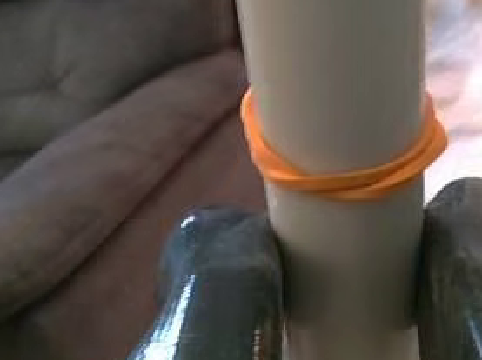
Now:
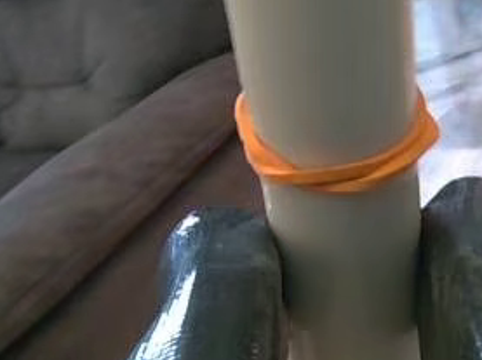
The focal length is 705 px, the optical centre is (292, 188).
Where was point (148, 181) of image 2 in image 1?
[156, 156]
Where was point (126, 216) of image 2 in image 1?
[140, 183]
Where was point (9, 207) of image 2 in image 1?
[30, 177]
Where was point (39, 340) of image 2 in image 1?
[69, 288]
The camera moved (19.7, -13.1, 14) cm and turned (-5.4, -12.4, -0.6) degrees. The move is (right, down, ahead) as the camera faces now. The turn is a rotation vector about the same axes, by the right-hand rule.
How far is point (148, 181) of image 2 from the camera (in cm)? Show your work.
Match in image 1: (156, 156)
Lens distortion: small
Corrected for the turn = (156, 156) rotated by (5.4, 12.4, 0.6) degrees = (311, 89)
Shift in x = 311 - 148 = 163 px
Pixels from centre = 311 - 292 = 19 px
Depth = (focal length × move right - pixels from centre × move ahead) / shift = (705 × 19.7 - 19 × 14) / 163 = (13888.5 - 266) / 163 = 13622.5 / 163 = 83.6 cm
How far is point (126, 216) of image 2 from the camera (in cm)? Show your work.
Match in image 1: (140, 183)
Lens distortion: small
Corrected for the turn = (140, 183) rotated by (5.4, 12.4, 0.6) degrees = (295, 116)
Shift in x = 295 - 126 = 169 px
Pixels from centre = 295 - 292 = 3 px
Depth = (focal length × move right - pixels from centre × move ahead) / shift = (705 × 19.7 - 3 × 14) / 169 = (13888.5 - 42) / 169 = 13846.5 / 169 = 81.9 cm
